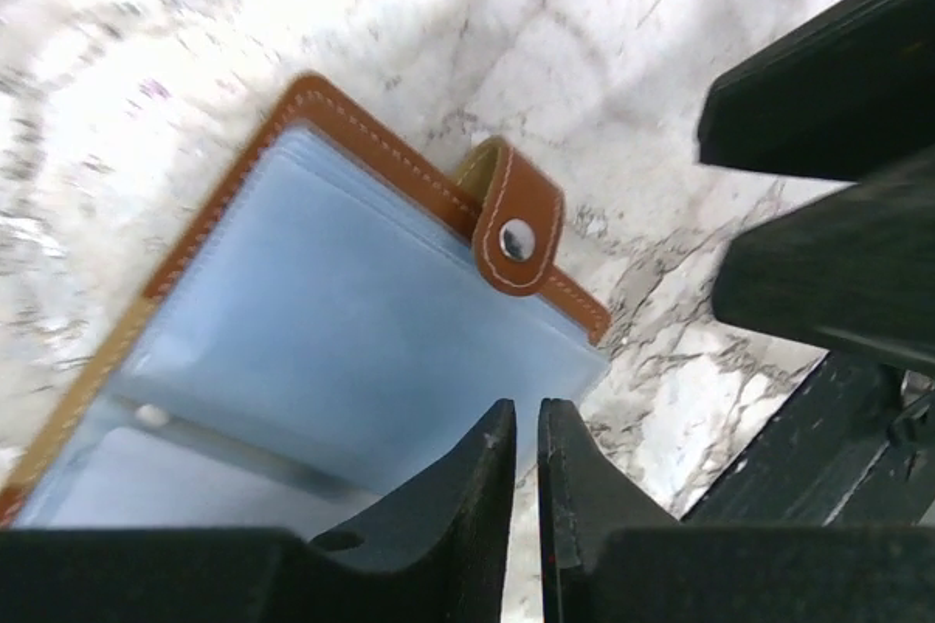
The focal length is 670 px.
### The brown leather wallet at (315, 306) sits on which side of the fingers, left or right?
a. left
b. right
a

### Along the approach axis only, how far from the fingertips to the brown leather wallet at (315, 306)?
0.6 in

